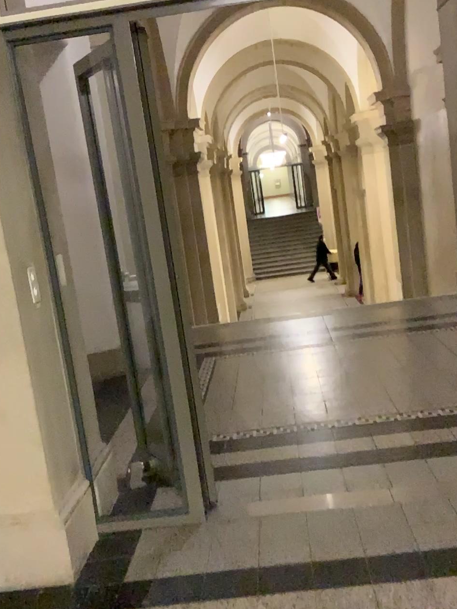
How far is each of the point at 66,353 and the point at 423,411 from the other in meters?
2.26

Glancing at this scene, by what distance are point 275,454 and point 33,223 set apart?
6.01 ft

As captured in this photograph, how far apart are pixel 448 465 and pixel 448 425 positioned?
59 centimetres

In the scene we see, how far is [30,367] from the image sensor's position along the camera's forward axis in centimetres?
292

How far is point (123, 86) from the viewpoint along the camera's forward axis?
3156 millimetres

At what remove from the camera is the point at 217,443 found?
172 inches

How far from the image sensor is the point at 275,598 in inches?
105

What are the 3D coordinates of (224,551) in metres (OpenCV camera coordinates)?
(-0.01, 0.99, 3.06)

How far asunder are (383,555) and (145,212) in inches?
64.5

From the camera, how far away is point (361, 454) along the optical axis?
3.95m

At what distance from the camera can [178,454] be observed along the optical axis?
3437 mm

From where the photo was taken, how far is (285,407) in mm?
4914

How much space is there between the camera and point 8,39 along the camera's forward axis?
300 cm

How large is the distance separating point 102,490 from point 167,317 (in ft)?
2.74

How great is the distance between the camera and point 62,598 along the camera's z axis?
9.38 feet

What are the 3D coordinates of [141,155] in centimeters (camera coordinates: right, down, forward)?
(-35, -61, 314)

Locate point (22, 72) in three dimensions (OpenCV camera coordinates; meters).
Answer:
(-0.84, -0.95, 3.13)
